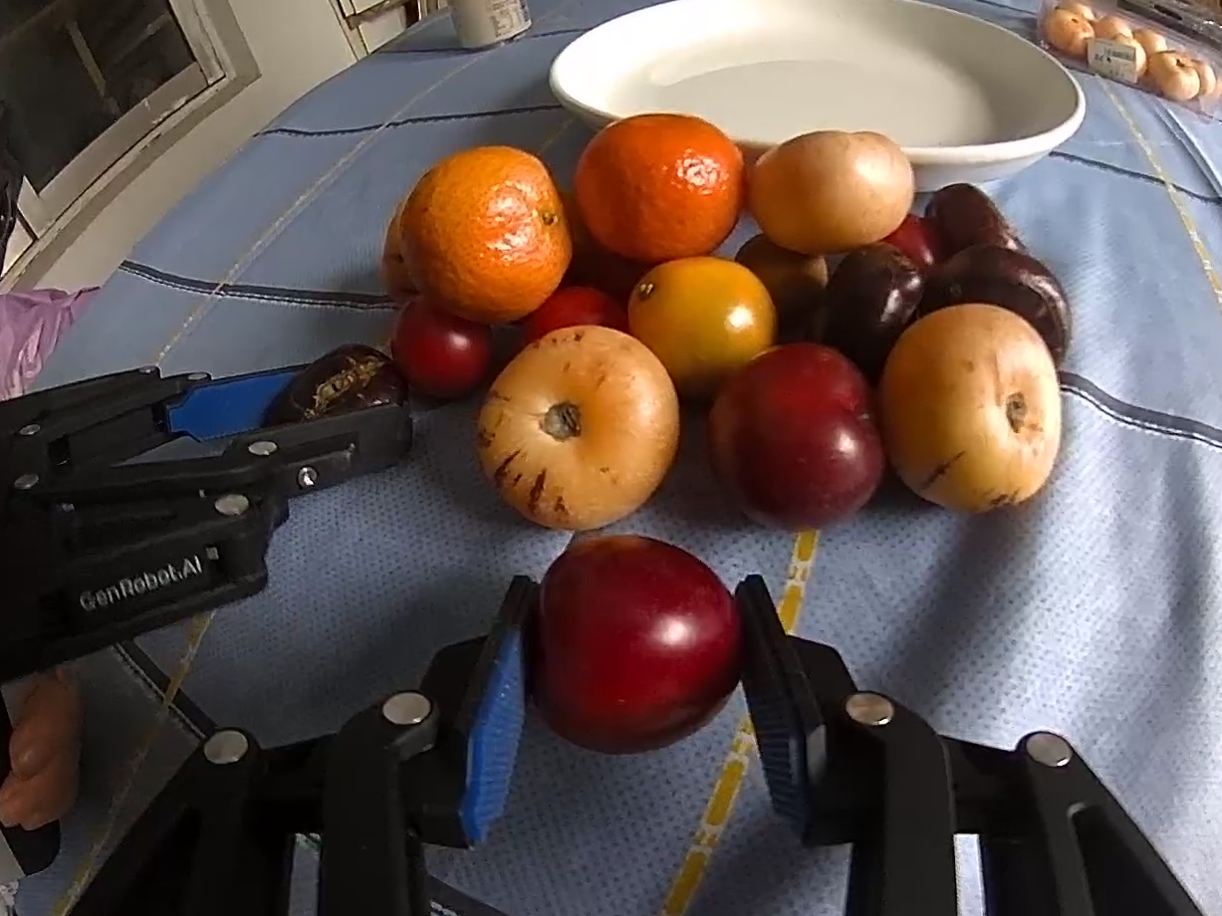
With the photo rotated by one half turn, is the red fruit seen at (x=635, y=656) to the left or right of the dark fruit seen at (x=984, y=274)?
Right
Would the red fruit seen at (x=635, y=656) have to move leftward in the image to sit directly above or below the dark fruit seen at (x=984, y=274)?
No
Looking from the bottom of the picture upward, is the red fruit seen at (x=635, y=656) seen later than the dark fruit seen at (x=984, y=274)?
No
